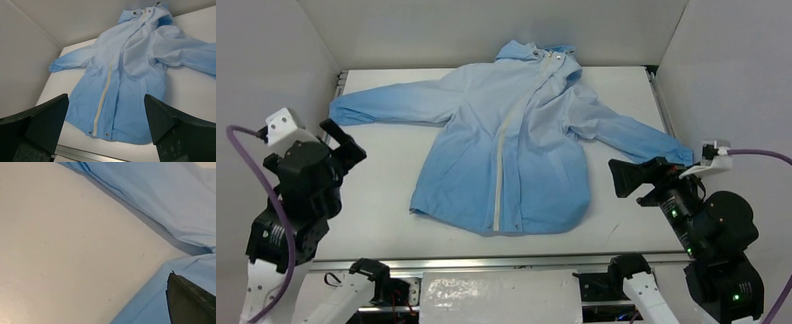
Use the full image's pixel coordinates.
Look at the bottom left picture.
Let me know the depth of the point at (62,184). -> 56 cm.
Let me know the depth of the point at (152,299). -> 48 cm.
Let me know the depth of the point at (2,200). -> 52 cm.
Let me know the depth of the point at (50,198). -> 55 cm.
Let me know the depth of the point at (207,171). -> 64 cm.
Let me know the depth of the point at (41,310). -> 47 cm.
